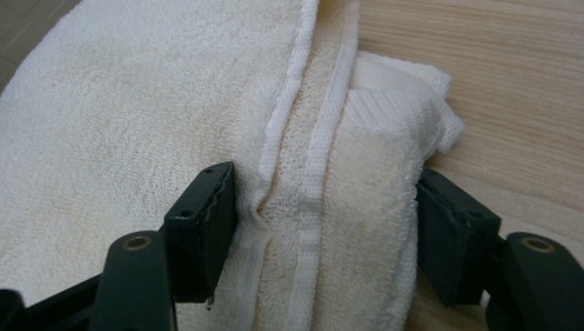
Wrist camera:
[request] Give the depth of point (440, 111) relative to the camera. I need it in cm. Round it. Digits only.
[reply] 9
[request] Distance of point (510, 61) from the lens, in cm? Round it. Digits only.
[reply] 12
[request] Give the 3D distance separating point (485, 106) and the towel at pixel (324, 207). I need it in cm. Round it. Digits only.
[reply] 8
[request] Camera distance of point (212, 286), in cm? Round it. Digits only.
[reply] 7
